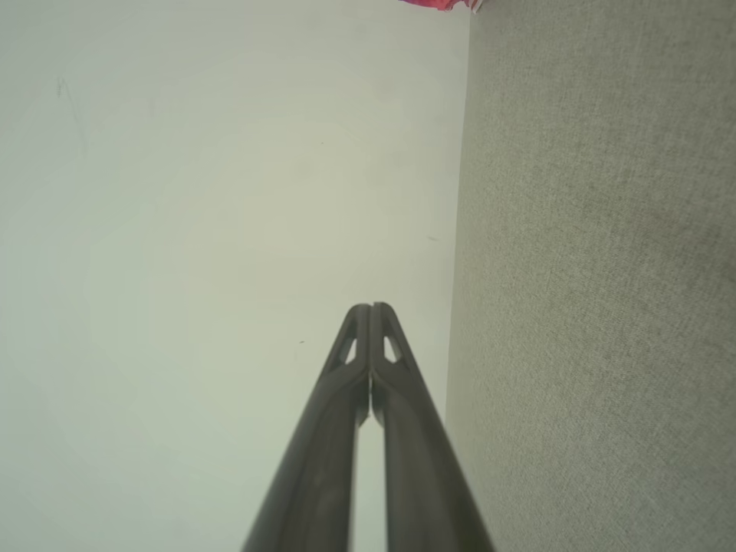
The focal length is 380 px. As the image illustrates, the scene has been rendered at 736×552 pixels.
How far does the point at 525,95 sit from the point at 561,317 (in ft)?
0.509

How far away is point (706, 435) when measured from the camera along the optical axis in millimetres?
125

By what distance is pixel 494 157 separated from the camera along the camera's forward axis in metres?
0.320

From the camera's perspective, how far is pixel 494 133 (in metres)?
0.321

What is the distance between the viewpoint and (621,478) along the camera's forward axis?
16.4cm

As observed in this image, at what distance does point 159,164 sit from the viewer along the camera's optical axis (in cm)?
48.5

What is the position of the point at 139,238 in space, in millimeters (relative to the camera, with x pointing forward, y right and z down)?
(506, -298, -49)

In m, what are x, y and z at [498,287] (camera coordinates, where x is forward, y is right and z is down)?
(0.306, 0.109, 0.009)

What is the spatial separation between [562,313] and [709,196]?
10.0cm

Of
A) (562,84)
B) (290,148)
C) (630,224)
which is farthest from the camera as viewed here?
(290,148)

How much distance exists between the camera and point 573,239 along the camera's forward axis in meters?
0.201

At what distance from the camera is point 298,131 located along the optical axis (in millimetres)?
494

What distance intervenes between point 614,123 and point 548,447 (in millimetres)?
188

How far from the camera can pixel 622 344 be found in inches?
6.49

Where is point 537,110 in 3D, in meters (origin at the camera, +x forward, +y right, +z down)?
(0.243, 0.109, -0.106)

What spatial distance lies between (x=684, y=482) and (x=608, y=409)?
1.75 inches

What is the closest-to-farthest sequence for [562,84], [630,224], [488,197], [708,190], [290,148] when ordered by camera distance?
[708,190] < [630,224] < [562,84] < [488,197] < [290,148]

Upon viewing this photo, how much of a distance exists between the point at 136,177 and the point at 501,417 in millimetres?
502

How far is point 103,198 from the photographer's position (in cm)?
49.0

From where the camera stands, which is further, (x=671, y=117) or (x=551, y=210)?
(x=551, y=210)

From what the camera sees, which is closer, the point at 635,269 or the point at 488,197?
the point at 635,269

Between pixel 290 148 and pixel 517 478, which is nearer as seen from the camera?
pixel 517 478

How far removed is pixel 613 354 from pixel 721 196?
82 mm
